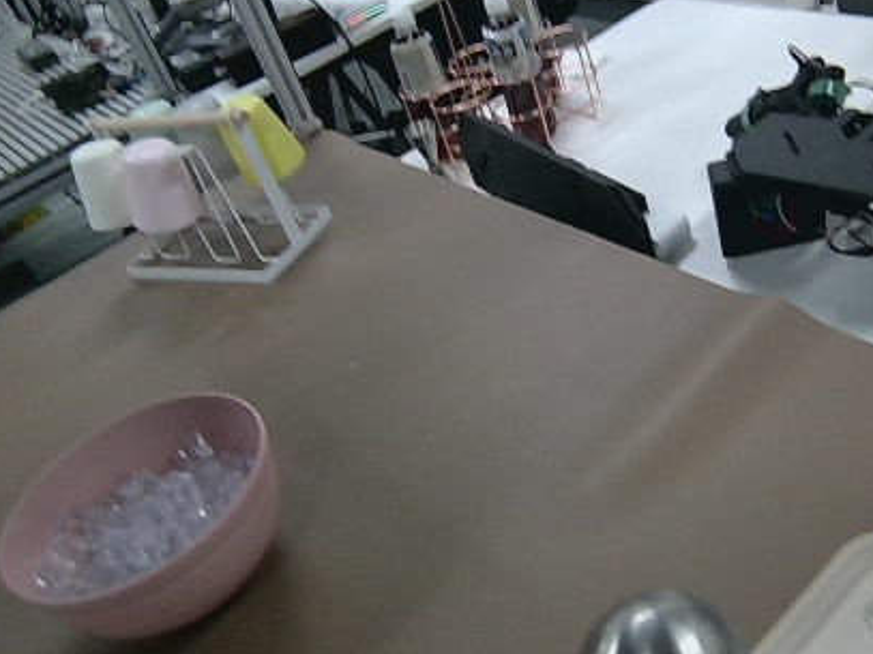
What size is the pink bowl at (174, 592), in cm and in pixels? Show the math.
Physical size ≈ 19.3 cm
Edge pixels: (17, 593), (273, 457)
Apparent size = √((273 - 17)² + (593 - 457)²) = 290 px
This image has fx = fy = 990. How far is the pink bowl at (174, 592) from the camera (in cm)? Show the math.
Distance from the camera = focal length × physical size / apparent size = 990 × 19.3 / 290 = 65.9 cm
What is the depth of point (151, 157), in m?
1.056
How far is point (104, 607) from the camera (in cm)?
63.9
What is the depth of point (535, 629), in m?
0.636
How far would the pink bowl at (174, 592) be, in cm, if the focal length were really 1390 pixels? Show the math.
Distance from the camera = focal length × physical size / apparent size = 1390 × 19.3 / 290 = 92.5 cm
